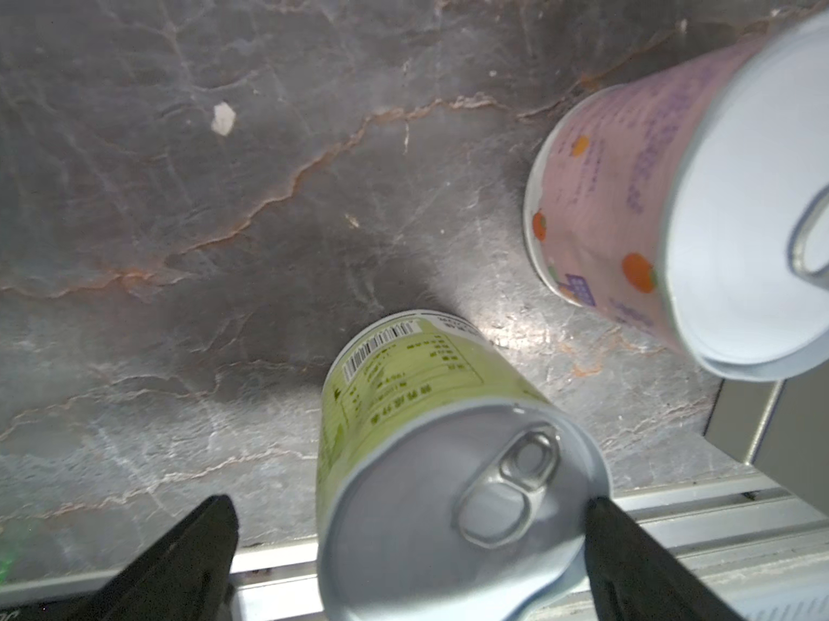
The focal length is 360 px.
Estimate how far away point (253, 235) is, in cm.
11.7
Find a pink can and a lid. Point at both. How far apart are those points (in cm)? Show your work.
Pink can: pixel (720, 196), depth ~ 7.6 cm
Lid: pixel (793, 232), depth ~ 8.2 cm
Offset across the image ~ 2.3 cm
Depth offset = 8.2 - 7.6 = 0.6 cm
Straight-line distance = sqrt(offset across the image**2 + depth offset**2) = sqrt(2.3**2 + 0.6**2) = 2.4 cm
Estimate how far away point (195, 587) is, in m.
0.08
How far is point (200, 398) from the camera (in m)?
0.13
